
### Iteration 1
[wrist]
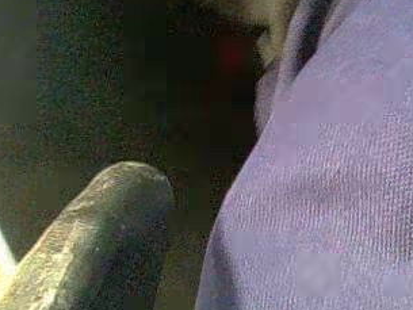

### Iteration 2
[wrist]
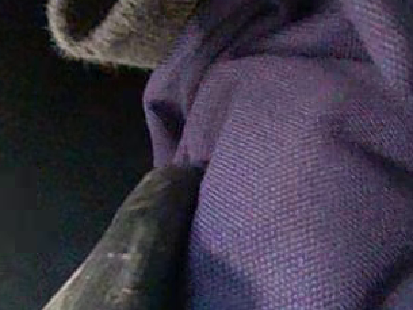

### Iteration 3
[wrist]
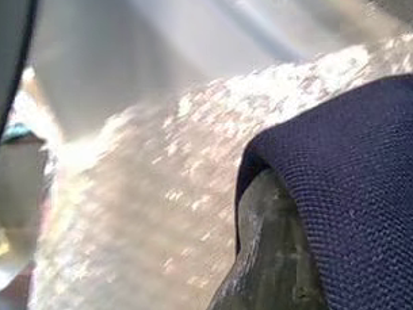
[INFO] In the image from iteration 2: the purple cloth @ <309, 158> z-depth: 3.0 inches

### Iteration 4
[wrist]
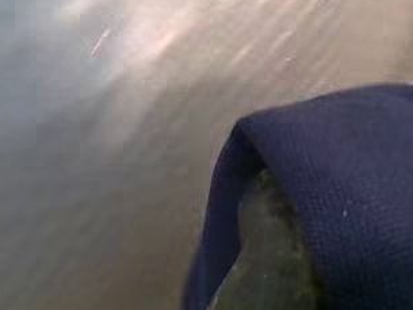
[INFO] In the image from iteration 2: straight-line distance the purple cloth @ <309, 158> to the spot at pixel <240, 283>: 0.8 inches
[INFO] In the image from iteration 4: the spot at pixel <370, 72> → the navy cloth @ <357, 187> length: 6.9 inches
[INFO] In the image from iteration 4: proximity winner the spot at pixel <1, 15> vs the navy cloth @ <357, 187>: the navy cloth @ <357, 187>
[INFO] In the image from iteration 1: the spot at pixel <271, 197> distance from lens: 4.0 inches
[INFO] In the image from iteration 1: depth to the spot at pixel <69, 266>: 2.8 inches
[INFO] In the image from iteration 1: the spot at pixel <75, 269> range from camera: 2.7 inches
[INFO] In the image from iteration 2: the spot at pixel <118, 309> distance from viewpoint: 2.6 inches
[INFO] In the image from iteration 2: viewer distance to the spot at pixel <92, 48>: 3.4 inches
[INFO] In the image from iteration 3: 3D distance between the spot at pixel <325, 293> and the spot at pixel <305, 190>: 0.5 inches
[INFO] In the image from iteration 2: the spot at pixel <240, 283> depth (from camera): 2.9 inches
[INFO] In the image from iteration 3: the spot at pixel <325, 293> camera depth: 2.4 inches
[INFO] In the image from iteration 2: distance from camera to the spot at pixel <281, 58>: 3.4 inches
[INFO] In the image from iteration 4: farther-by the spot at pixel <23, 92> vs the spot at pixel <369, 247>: 2.8 inches
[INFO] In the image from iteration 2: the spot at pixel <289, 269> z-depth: 2.8 inches
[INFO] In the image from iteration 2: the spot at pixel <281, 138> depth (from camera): 3.1 inches
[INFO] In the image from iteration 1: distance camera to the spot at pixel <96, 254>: 2.9 inches
